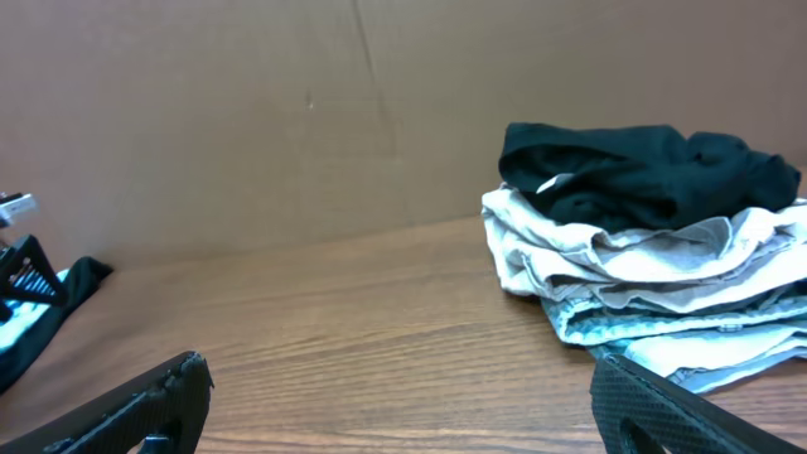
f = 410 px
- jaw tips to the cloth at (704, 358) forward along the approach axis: 14.3cm
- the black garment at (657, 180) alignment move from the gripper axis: right by 18.9cm, down by 2.3cm
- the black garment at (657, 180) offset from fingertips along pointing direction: 21.6cm
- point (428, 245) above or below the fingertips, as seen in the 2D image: above
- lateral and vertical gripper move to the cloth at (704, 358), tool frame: right by 20.7cm, down by 12.6cm
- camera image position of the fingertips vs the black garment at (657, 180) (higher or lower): lower
